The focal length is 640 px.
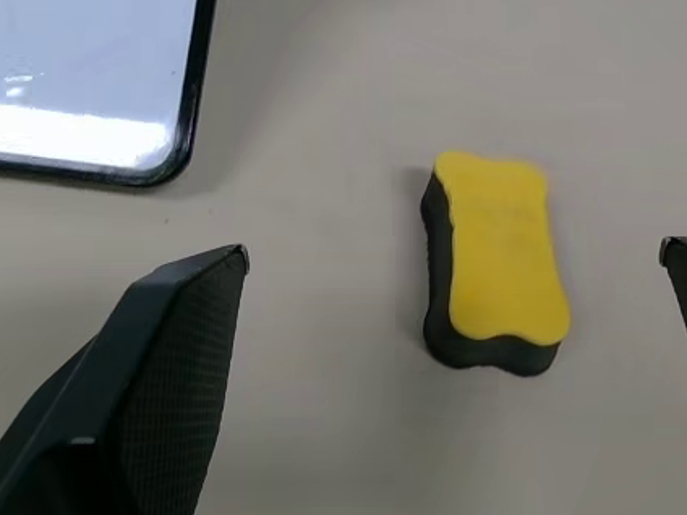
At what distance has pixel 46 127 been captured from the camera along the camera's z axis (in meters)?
0.18

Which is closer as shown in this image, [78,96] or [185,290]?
[185,290]

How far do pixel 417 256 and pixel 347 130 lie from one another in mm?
54

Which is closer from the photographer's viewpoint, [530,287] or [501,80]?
[530,287]

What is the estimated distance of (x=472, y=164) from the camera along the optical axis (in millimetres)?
194

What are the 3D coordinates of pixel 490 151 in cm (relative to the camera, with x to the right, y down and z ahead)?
(5.2, -3.8, 22.3)

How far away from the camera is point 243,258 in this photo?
0.10 m

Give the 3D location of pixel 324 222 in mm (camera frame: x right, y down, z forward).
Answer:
(-5, -11, 196)

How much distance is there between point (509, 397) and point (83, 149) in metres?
0.14

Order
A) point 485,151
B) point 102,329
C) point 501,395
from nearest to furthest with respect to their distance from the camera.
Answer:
point 102,329 < point 501,395 < point 485,151

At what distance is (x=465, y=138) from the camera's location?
0.23 m

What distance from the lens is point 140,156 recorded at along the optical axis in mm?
186

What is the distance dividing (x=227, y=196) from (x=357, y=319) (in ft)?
0.18

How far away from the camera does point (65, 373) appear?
6.8cm

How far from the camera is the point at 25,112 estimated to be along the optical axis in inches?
7.22

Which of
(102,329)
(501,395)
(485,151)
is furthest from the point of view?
(485,151)

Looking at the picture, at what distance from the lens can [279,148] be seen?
209 mm

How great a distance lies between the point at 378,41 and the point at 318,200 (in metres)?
0.09

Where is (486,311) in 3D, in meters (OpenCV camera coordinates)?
(0.037, 0.014, 0.164)

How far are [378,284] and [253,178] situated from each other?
0.05 m

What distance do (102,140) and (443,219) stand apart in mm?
100

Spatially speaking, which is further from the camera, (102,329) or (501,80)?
(501,80)

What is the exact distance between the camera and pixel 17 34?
0.603 feet
